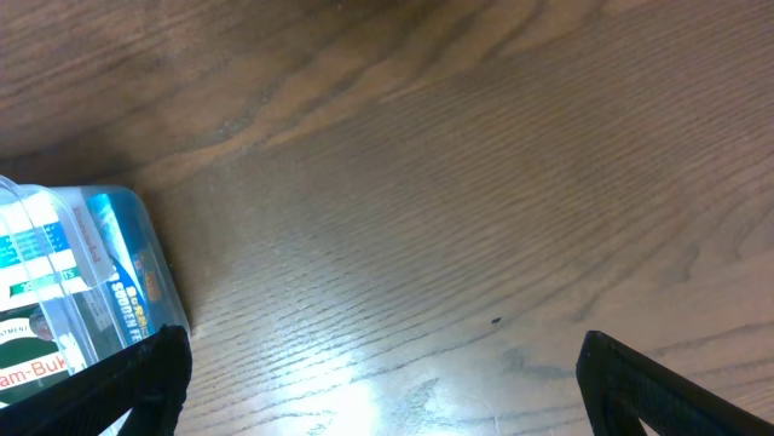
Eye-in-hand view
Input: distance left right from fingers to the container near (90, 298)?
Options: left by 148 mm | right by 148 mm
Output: left by 148 mm
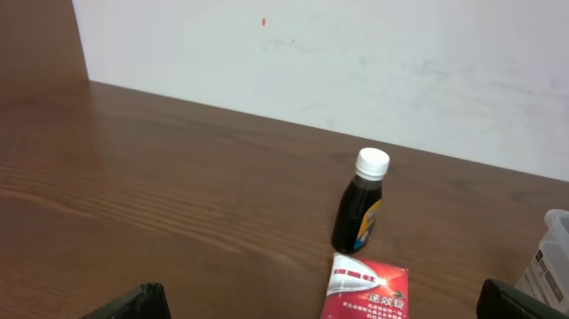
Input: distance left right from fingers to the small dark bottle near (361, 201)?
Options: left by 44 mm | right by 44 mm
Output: right by 44 mm
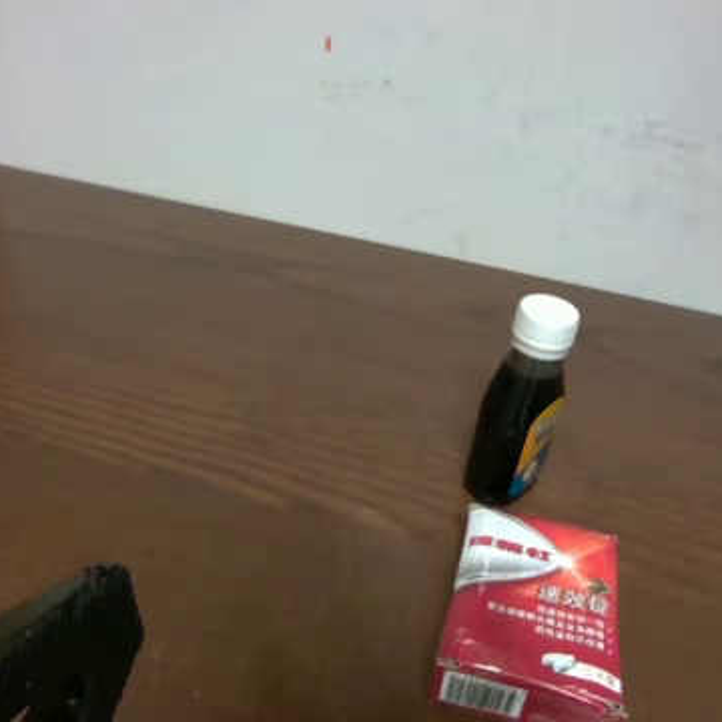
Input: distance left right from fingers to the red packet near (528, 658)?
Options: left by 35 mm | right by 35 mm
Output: right by 35 mm
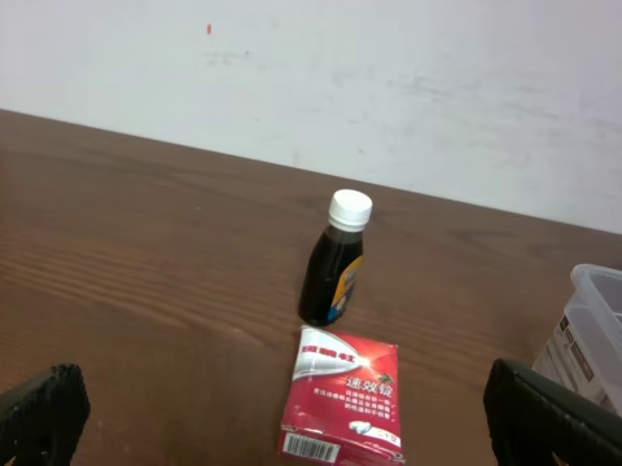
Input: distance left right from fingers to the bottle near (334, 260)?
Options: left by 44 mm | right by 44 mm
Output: right by 44 mm
